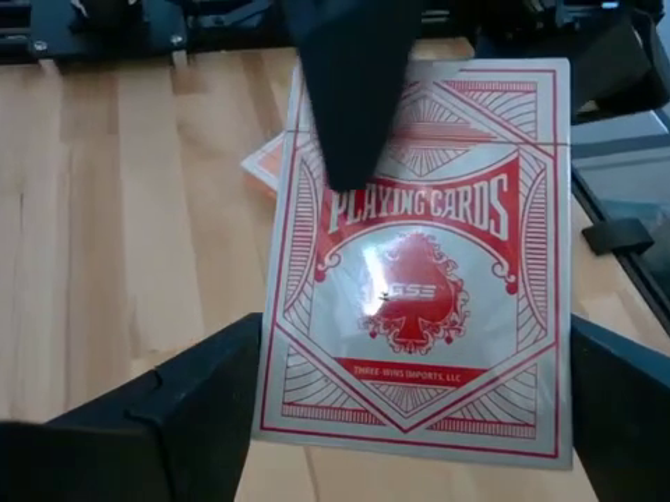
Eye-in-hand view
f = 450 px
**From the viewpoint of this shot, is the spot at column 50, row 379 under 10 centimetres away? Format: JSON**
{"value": false}

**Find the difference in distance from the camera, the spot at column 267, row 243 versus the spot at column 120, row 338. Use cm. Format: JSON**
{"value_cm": 4.6}

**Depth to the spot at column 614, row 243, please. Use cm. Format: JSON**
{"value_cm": 34.7}

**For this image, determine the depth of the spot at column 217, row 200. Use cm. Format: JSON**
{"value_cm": 34.7}

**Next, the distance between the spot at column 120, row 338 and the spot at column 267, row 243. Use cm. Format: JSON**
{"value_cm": 11.1}

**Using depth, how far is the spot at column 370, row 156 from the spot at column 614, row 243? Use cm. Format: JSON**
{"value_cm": 33.6}

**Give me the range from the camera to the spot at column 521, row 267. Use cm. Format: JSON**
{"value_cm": 9.4}

